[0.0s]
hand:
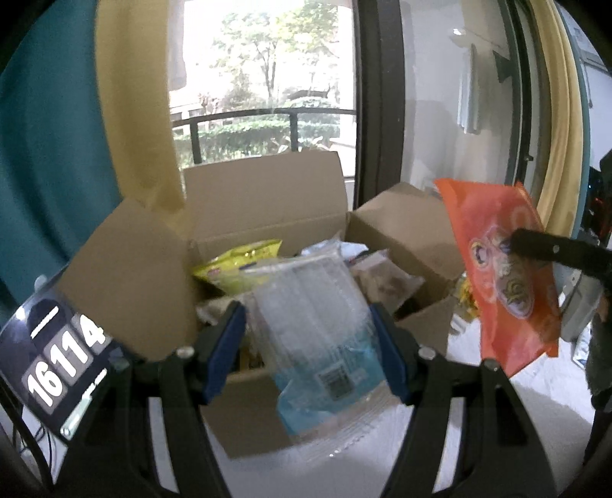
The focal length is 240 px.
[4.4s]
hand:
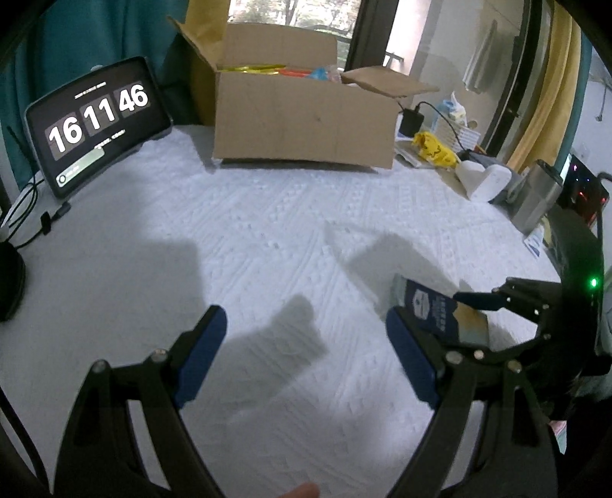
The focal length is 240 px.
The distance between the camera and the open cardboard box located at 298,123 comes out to 10 inches.
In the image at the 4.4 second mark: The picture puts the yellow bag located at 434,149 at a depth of 14 inches.
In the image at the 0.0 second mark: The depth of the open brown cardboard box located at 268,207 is 14 inches.
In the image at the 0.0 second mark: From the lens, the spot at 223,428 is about 5 inches away.
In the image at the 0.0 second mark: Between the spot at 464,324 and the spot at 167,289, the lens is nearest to the spot at 167,289.
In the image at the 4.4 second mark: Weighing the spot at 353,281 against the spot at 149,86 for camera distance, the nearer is the spot at 353,281.
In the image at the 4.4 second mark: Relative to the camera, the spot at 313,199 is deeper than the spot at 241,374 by 6 inches.
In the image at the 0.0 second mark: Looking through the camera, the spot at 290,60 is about 54 inches away.
